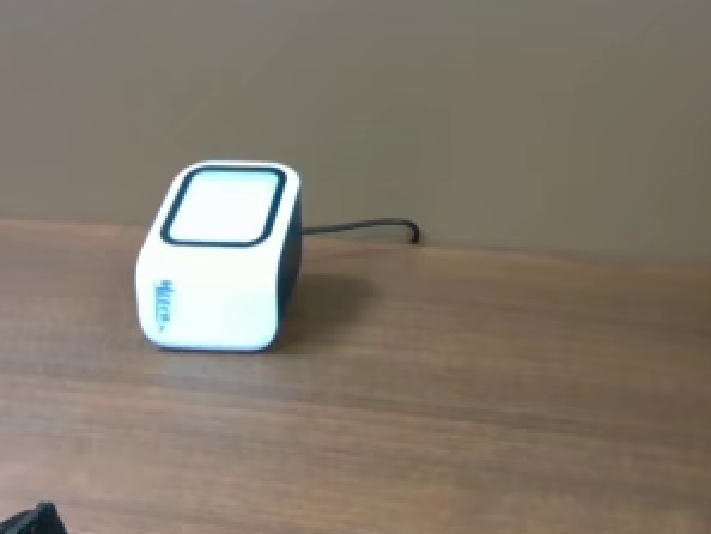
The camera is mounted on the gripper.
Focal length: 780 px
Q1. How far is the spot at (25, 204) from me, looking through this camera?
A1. 73.9cm

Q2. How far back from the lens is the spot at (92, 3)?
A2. 63.9cm

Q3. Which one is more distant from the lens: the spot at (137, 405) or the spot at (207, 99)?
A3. the spot at (207, 99)

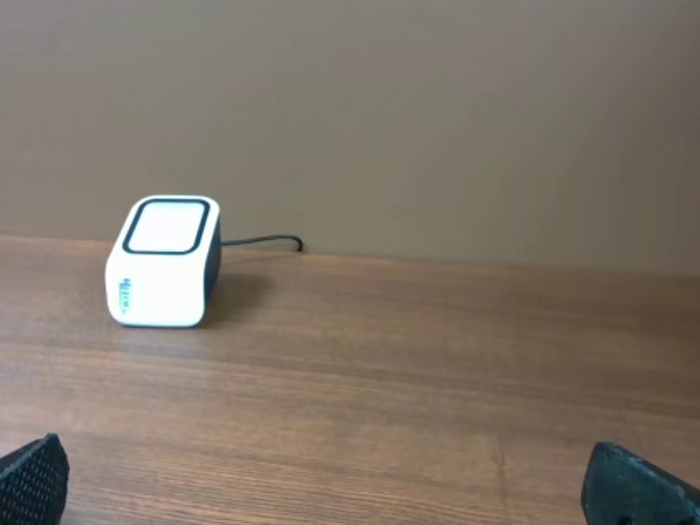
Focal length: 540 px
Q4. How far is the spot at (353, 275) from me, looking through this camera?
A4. 60.1cm

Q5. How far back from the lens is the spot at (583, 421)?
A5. 39.4cm

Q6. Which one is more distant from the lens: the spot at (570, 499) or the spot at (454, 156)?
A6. the spot at (454, 156)

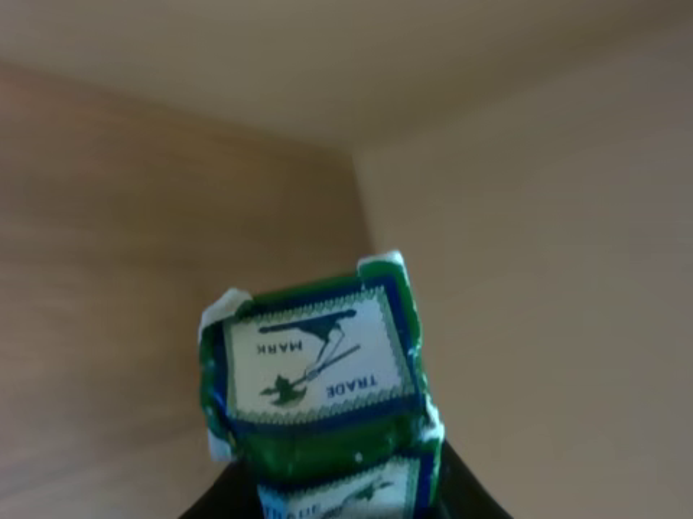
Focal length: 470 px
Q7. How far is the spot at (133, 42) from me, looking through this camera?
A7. 30.2cm

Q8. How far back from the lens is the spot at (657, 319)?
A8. 49.4cm

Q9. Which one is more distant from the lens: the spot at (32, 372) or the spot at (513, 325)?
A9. the spot at (513, 325)

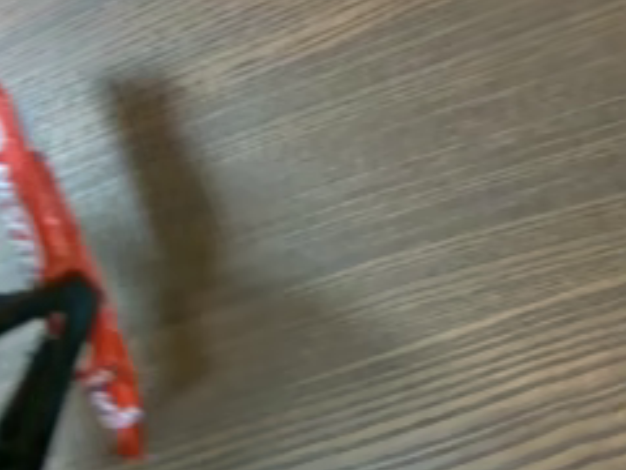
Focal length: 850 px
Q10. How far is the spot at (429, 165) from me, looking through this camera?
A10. 31.9cm

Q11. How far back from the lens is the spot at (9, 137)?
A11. 32.0cm

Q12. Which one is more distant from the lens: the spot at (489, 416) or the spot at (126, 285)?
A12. the spot at (126, 285)

